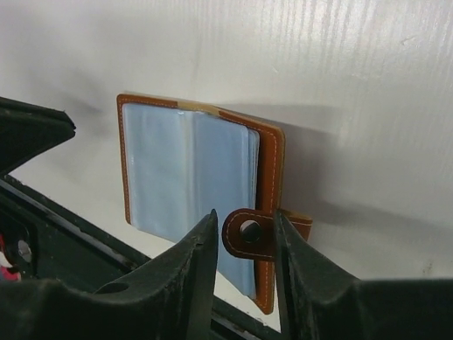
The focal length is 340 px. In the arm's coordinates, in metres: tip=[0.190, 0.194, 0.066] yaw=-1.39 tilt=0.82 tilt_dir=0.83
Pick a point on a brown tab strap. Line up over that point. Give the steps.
Brown tab strap: at (260, 249)
Going straight down, the gripper lands at: (246, 221)
Gap right in the picture ≈ 0.007 m
Gap up in the picture ≈ -0.011 m
Picture right, in the arm's axes = (cos(yaw), sin(yaw)) = (cos(-1.39), sin(-1.39)) = (0.180, -0.984)
Picture up, in the arm's axes = (-sin(yaw), cos(yaw)) = (0.984, 0.180)
Move = gap right · picture right + gap up · picture up = 0.007 · (0.180, -0.984) + (-0.011) · (0.984, 0.180) = (-0.010, -0.009) m
Target = tip + move = (0.190, 0.194) + (-0.010, -0.009) = (0.180, 0.185) m
Length of the move = √((-0.010)² + (-0.009)²) = 0.013 m
Lined up before the move (within 0.02 m)? 0.013 < 0.02, so yes
